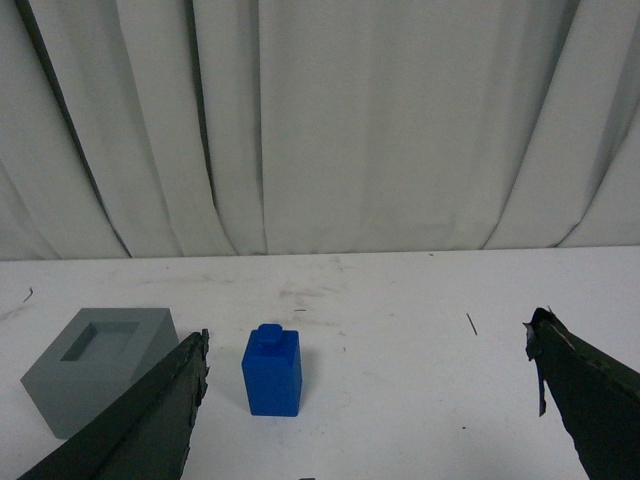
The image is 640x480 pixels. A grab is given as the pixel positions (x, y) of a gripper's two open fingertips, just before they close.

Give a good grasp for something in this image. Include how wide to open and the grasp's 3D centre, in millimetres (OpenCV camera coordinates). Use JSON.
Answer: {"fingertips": [[235, 381], [305, 340]], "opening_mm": 76, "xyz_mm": [-44, 104, 360]}

